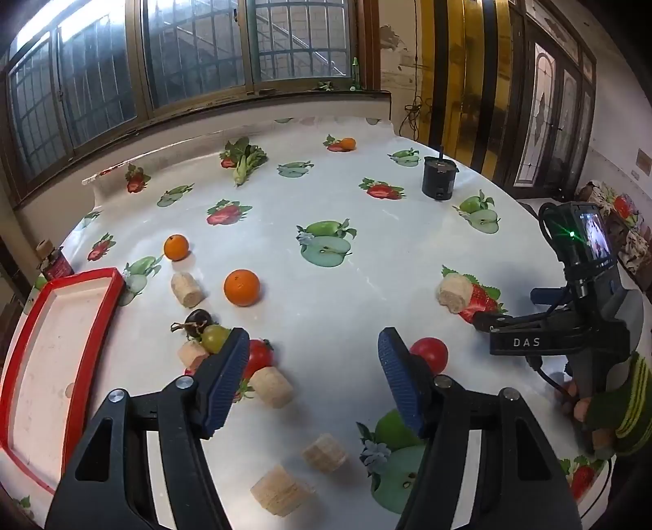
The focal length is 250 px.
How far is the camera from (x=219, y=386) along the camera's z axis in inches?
3.00

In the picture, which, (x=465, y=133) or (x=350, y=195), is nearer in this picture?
(x=350, y=195)

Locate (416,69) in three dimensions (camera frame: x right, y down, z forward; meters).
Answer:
(0.617, -1.183, 1.059)

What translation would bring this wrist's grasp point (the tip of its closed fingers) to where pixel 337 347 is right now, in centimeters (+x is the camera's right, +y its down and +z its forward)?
(2.1, 3.5, 8.0)

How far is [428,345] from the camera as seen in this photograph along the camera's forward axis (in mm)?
178

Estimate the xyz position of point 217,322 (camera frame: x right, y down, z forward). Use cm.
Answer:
(-9.3, 5.4, 22.8)

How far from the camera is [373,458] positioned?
0.449 ft

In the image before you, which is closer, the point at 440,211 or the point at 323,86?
the point at 440,211

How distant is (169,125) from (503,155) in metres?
2.447

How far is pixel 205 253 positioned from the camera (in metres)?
0.305

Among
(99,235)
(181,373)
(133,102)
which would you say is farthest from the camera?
(133,102)

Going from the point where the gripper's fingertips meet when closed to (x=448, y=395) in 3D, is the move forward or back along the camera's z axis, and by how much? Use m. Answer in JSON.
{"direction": "back", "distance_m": 0.065}

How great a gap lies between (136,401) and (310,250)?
0.260 m

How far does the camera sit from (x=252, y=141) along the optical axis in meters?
0.562

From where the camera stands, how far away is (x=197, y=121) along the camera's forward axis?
107.3cm

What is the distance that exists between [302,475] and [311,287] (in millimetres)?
181

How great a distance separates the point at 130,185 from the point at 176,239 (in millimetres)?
401

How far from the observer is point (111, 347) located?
0.637ft

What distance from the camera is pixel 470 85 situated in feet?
2.850

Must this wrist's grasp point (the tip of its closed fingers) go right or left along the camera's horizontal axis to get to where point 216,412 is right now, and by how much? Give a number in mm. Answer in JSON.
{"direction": "left", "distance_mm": 32}

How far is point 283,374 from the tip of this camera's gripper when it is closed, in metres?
0.084

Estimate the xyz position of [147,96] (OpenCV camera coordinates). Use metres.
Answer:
(-0.949, -0.980, 0.944)

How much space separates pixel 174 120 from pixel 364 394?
145.8cm

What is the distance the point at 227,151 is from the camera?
55.8 cm

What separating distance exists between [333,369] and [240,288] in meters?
0.112

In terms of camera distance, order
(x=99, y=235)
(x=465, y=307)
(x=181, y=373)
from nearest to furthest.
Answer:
(x=181, y=373)
(x=465, y=307)
(x=99, y=235)

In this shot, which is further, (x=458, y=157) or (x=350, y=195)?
(x=458, y=157)
